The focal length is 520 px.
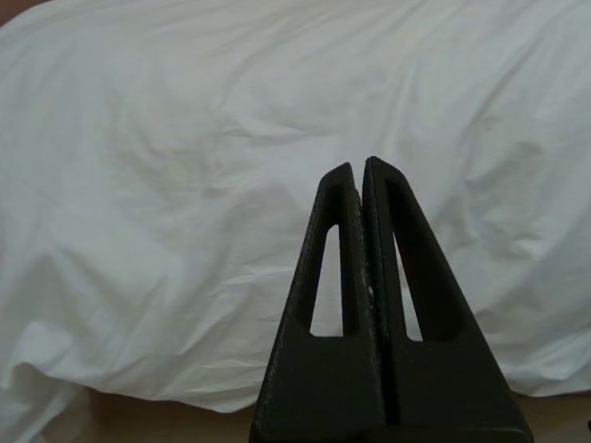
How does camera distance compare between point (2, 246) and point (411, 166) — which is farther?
point (2, 246)

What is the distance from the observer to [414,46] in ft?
1.661

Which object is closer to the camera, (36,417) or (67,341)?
(67,341)

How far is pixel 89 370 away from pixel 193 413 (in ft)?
1.213

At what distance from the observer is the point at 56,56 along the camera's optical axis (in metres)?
0.584

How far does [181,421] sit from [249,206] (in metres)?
0.506

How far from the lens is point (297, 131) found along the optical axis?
495 millimetres

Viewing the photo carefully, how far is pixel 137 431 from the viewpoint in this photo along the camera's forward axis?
33.85 inches

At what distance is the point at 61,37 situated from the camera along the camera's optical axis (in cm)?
60.6

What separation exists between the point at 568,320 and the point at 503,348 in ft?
0.220

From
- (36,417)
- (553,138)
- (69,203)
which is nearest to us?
(553,138)

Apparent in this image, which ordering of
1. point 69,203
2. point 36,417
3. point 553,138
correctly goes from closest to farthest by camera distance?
1. point 553,138
2. point 69,203
3. point 36,417

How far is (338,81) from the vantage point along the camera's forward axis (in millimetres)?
502

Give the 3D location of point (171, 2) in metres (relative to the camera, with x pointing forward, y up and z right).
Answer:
(0.703, 0.301, -0.168)

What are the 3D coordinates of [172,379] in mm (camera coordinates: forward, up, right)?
(536, -160, -123)

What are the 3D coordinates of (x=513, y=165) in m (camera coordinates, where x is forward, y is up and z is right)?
(0.467, 0.052, 0.203)

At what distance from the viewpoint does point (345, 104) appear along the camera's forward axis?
0.494 m

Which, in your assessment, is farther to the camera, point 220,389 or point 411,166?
point 220,389

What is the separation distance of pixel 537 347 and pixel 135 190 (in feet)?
1.403

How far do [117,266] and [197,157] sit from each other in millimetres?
128

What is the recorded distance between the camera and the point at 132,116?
0.528m

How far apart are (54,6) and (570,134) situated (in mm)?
693

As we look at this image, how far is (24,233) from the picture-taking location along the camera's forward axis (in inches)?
20.19
